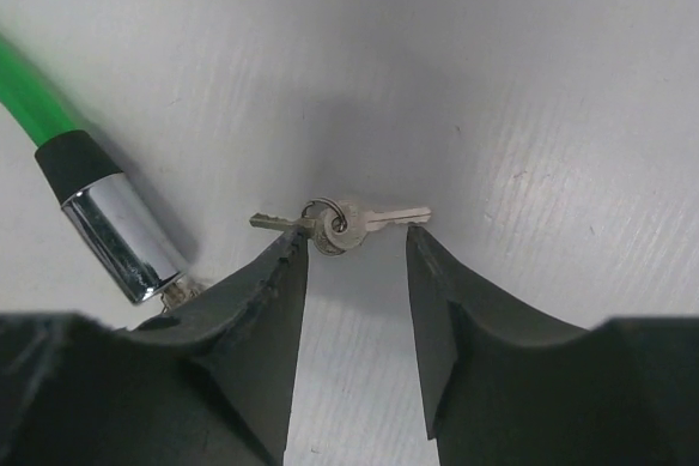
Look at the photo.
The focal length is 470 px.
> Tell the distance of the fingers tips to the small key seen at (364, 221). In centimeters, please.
0.6 centimeters
